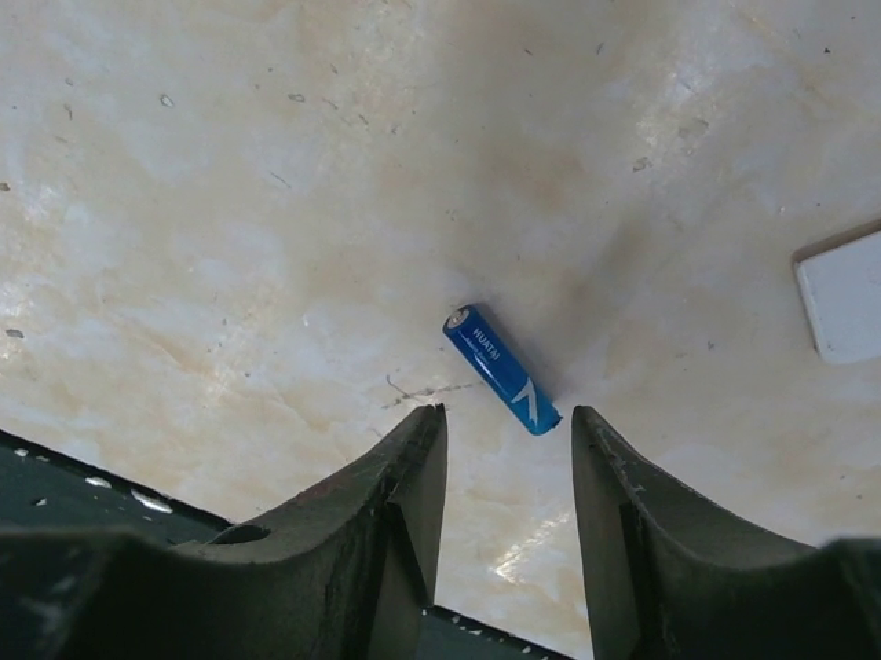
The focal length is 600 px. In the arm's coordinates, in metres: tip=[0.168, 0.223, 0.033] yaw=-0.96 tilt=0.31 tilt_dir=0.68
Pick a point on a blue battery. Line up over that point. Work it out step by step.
Blue battery: at (470, 330)
Spot straight below the gripper: (506, 385)
Error right in the image ~ -0.009 m
Error up in the image ~ 0.015 m
Image right, in the arm's axes = (cos(yaw), sin(yaw)) = (cos(-0.96), sin(-0.96)) = (0.574, -0.819)
Image up, in the arm's axes = (-sin(yaw), cos(yaw)) = (0.819, 0.574)
Move = error right * image right + error up * image up = -0.009 * (0.574, -0.819) + 0.015 * (0.819, 0.574) = (0.007, 0.016) m
Target = tip + move = (0.168, 0.223) + (0.007, 0.016) = (0.175, 0.239) m
Distance to move = sqrt(0.007**2 + 0.016**2) = 0.017 m
Lined up before moving (within 0.02 m)? 0.017 < 0.02, so yes
